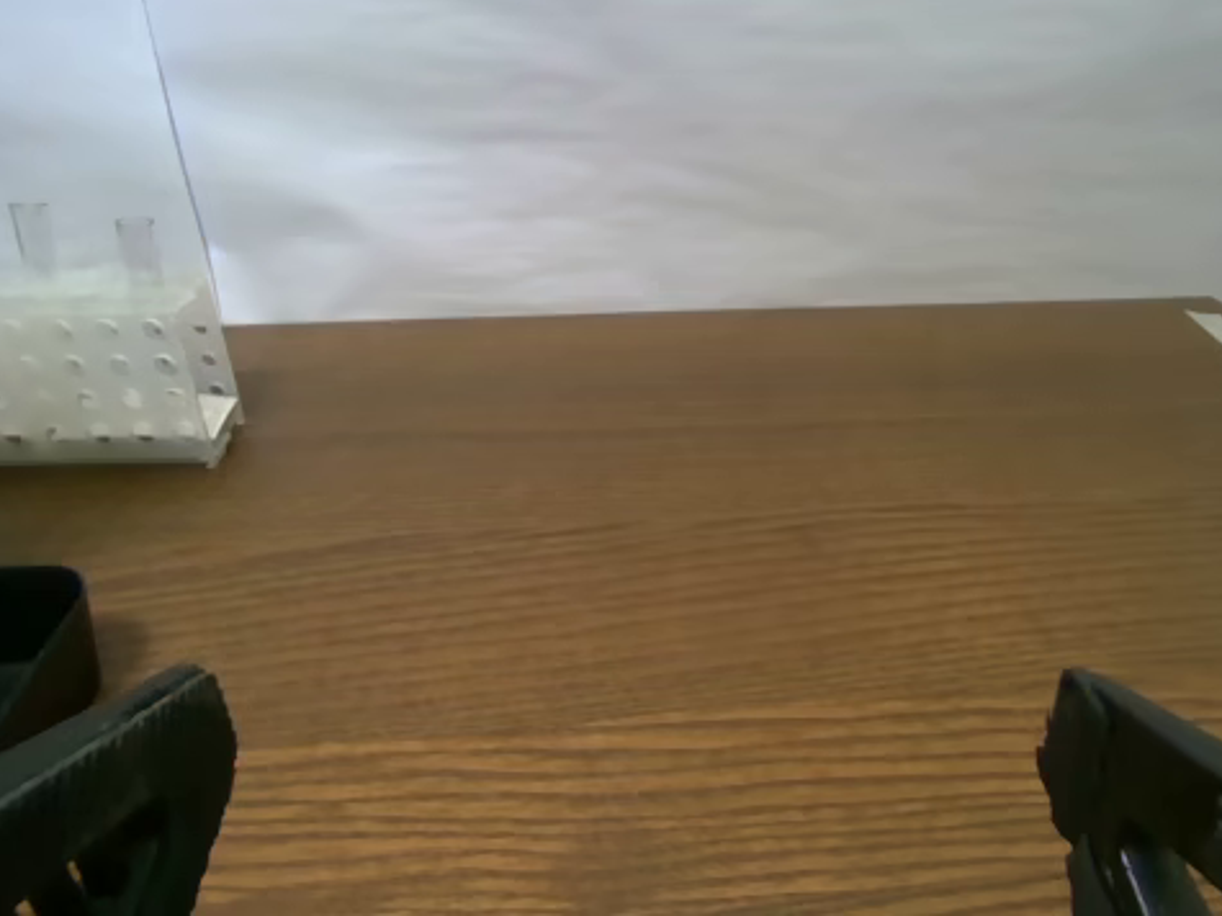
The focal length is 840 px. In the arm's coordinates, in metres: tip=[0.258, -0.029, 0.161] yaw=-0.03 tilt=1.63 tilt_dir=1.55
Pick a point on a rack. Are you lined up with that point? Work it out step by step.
Rack: pixel (37, 379)
Spot straight below the gripper: below the picture
Error right in the picture ≈ -0.320 m
Error up in the picture ≈ 0.288 m
Picture right, in the arm's axes = (cos(yaw), sin(yaw)) = (cos(-0.03), sin(-0.03)) = (1.000, -0.030)
Picture up, in the arm's axes = (-sin(yaw), cos(yaw)) = (0.030, 1.000)
Move = error right × picture right + error up × picture up = -0.320 × (1.000, -0.030) + 0.288 × (0.030, 1.000) = (-0.311, 0.298) m
New position = tip + move = (0.258, -0.029) + (-0.311, 0.298) = (-0.053, 0.269) m
Distance to move = √((-0.311)² + 0.298²) = 0.431 m
Lined up (within 0.02 m)? 0.431 ≥ 0.02, so no
